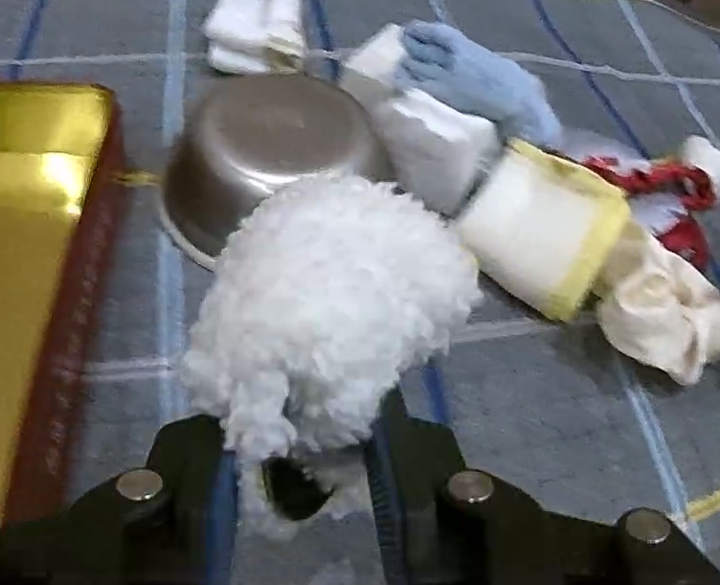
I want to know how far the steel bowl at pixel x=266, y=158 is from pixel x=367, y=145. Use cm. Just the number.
4.6
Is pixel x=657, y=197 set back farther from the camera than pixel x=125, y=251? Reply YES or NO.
YES
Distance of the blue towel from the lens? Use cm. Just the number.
26.3
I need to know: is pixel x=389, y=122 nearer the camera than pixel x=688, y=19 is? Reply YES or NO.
YES
